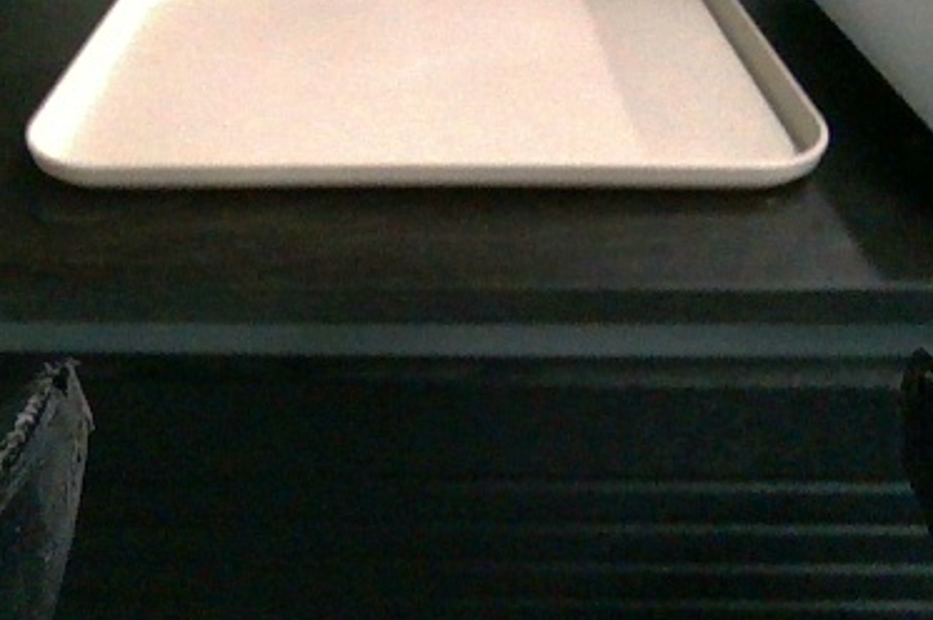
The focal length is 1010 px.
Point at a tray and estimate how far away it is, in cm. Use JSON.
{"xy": [371, 68], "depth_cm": 45.9}
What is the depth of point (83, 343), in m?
0.342
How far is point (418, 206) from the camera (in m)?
0.365
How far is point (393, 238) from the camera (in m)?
0.348
